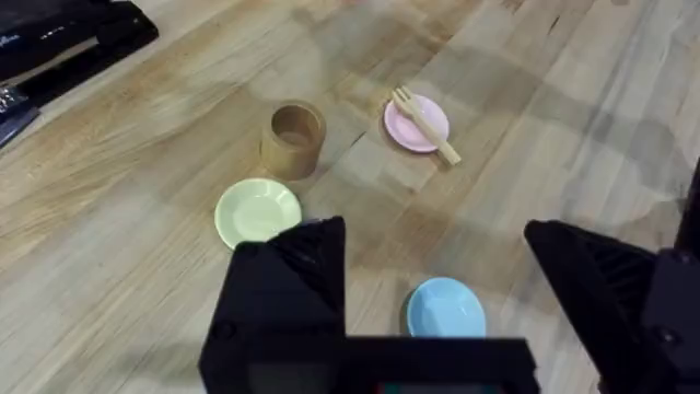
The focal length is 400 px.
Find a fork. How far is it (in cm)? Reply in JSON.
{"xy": [405, 99], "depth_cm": 46.7}
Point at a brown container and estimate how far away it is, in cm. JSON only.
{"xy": [295, 129], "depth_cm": 40.5}
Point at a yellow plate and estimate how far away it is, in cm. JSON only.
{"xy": [258, 209], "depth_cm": 38.5}
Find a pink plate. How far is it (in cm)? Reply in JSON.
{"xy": [405, 131], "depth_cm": 46.1}
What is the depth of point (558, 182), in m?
0.489
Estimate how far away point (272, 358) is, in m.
0.111
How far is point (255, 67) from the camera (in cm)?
45.8
